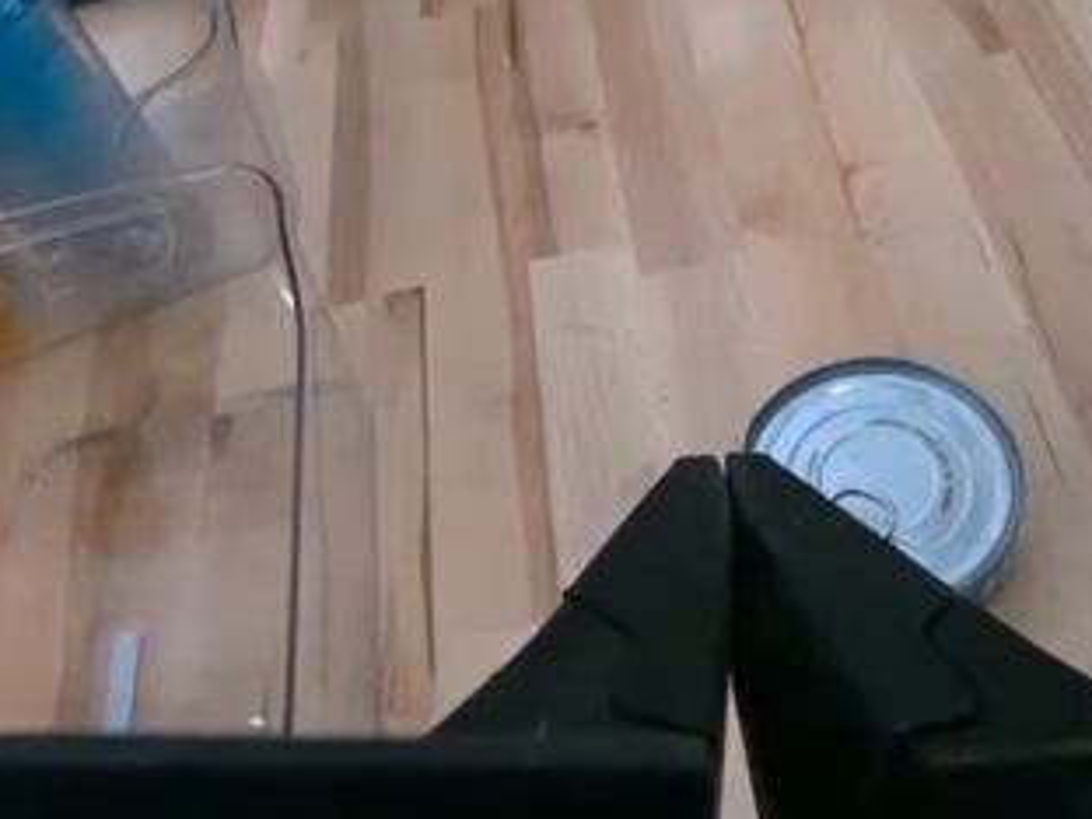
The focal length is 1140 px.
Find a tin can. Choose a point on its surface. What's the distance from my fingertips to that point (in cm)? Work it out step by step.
Where the fingertips would meet: at (727, 495), depth ≈ 11.0 cm
Tin can: at (897, 463), depth ≈ 34.6 cm
Forward = object depth - fingertip depth = 34.6 - 11.0 = 23.6 cm
Right of the fingertips ≈ 7.4 cm
Down from the fingertips ≈ 3.2 cm
Distance = sqrt(forward^2 + right^2 + down^2) = sqrt(23.6^2 + 7.4^2 + 3.2^2) = 24.9 cm
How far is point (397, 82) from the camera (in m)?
0.56
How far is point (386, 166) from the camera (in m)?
0.52
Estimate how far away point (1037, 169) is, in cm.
44.5
